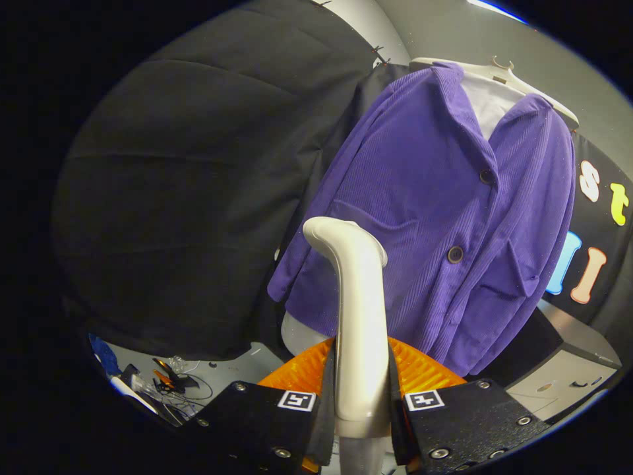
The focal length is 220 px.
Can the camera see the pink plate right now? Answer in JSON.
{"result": false}

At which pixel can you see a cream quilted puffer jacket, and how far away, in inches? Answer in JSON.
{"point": null, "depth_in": null}

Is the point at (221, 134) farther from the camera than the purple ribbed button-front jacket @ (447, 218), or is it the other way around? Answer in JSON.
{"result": "point at (221, 134)"}

